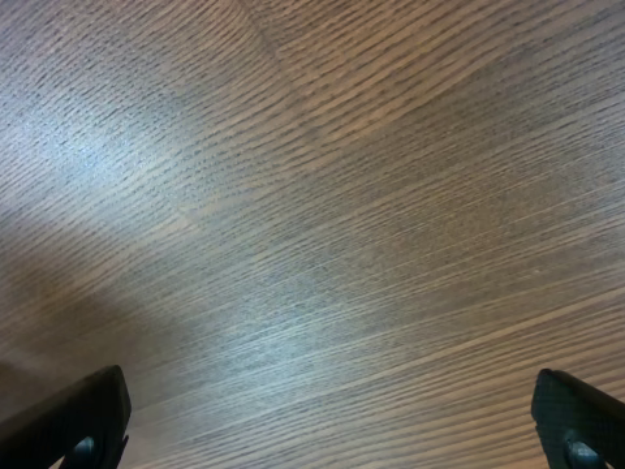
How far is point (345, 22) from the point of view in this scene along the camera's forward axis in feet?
0.493

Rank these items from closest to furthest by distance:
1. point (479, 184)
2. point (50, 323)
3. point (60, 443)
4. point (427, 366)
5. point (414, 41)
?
point (60, 443) → point (414, 41) → point (479, 184) → point (427, 366) → point (50, 323)

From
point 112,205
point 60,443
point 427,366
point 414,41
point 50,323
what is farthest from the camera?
point 50,323

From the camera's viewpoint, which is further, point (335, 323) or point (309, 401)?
point (309, 401)

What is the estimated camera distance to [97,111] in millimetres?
182

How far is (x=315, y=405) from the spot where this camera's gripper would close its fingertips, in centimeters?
17.2

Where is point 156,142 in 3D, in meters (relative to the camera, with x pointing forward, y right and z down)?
(0.185, -0.066, -0.039)

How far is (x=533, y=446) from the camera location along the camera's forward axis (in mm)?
245

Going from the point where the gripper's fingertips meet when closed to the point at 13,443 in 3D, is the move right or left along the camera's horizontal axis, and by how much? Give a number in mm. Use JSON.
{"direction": "left", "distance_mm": 50}

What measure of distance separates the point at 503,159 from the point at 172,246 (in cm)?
15.6

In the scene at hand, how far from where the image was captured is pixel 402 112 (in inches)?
6.39

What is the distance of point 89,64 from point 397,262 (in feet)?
0.504

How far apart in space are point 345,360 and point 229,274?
7.9 centimetres

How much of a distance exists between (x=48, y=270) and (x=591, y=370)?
0.290 meters

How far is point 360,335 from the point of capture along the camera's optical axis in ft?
0.724

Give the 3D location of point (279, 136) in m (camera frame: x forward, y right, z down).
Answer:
(0.175, -0.013, -0.040)

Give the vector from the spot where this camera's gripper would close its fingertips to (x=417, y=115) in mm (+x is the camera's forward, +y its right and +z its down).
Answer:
(67, 35, -81)

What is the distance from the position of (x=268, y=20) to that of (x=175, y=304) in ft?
0.487

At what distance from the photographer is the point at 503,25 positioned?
0.467 ft

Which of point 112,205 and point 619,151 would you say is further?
point 112,205

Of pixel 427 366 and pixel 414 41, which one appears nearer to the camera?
pixel 414 41

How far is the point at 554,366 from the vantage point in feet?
0.699

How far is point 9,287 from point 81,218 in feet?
0.237

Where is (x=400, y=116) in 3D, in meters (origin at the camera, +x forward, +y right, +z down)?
(0.163, 0.035, -0.046)

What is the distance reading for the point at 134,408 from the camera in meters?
0.279

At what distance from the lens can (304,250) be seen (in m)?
0.200

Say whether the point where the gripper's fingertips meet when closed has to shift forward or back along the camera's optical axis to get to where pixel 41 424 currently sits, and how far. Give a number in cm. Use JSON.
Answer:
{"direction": "back", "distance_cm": 2.4}
